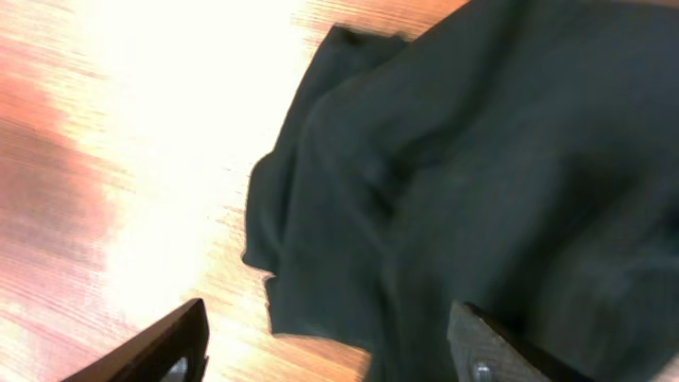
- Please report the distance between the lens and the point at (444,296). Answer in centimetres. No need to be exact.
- 20 centimetres, roughly.
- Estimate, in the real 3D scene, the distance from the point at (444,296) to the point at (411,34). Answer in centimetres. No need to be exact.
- roughly 15 centimetres
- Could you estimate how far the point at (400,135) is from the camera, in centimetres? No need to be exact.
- Roughly 19 centimetres.
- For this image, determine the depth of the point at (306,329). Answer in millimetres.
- Close to 219 millimetres.
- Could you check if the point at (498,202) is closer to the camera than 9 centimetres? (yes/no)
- No.
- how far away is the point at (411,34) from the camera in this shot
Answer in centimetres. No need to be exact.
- The camera is 18 centimetres from the point at (411,34).
